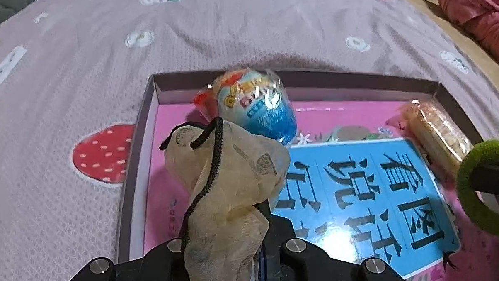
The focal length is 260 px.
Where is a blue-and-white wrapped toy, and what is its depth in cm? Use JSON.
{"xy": [260, 103], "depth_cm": 15.3}
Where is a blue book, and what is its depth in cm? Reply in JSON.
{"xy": [376, 194], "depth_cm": 16.2}
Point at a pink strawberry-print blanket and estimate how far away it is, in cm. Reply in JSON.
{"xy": [78, 78], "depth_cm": 22.0}
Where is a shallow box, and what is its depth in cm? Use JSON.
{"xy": [372, 84], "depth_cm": 22.1}
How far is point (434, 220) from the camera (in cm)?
14.6
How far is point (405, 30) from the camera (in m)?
0.367
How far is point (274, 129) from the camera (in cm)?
15.1
